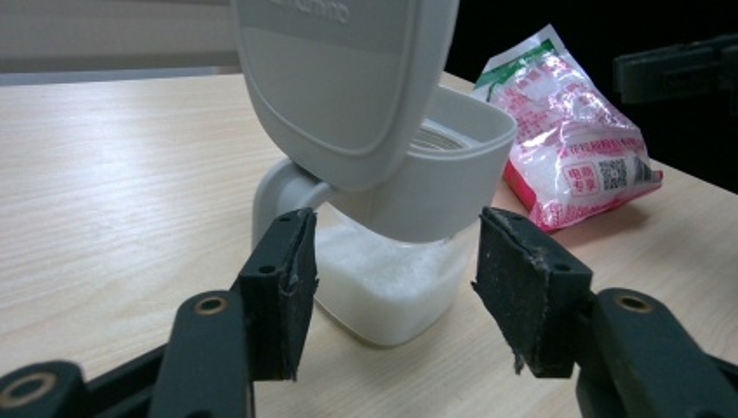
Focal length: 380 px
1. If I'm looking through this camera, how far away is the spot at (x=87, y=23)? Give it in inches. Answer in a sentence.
It's about 51.7 inches away.
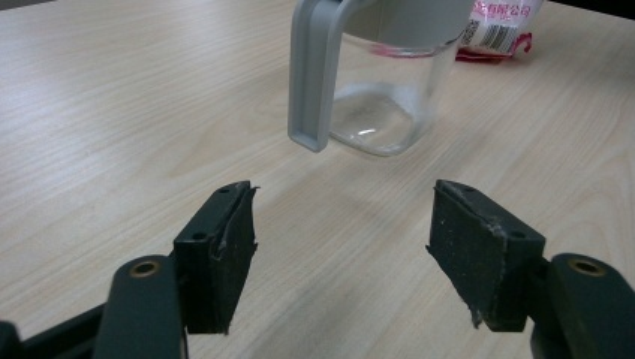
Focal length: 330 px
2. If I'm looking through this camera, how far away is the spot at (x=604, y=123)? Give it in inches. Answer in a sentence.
It's about 9.2 inches away.
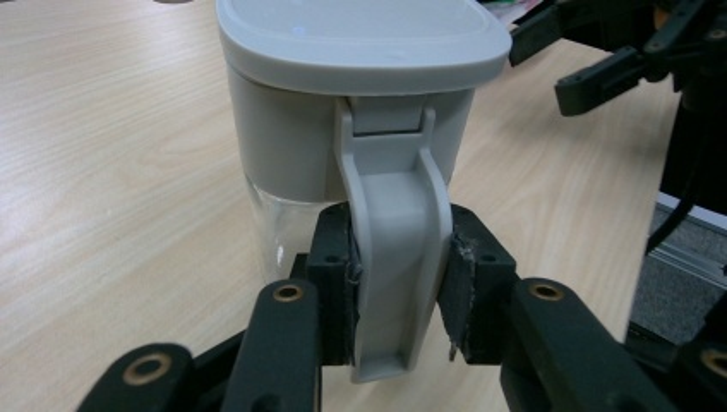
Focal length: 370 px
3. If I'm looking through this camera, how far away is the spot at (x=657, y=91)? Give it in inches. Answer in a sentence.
It's about 14.0 inches away.
